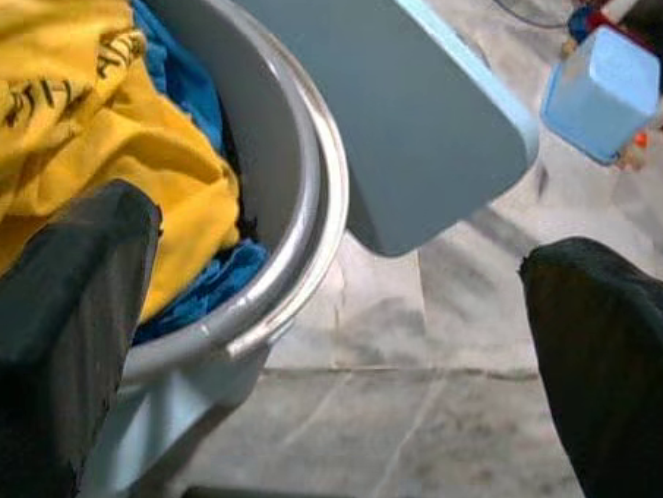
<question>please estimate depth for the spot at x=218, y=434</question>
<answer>~83.3 cm</answer>
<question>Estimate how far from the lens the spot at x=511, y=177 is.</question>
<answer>~41.3 cm</answer>
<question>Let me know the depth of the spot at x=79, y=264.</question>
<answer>~6.9 cm</answer>
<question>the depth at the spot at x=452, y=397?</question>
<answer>~102.1 cm</answer>
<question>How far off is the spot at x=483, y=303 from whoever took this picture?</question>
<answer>~114.3 cm</answer>
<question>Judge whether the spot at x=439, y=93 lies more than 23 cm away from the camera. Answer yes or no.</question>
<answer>yes</answer>
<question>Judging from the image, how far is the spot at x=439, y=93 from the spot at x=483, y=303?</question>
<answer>~78.7 cm</answer>
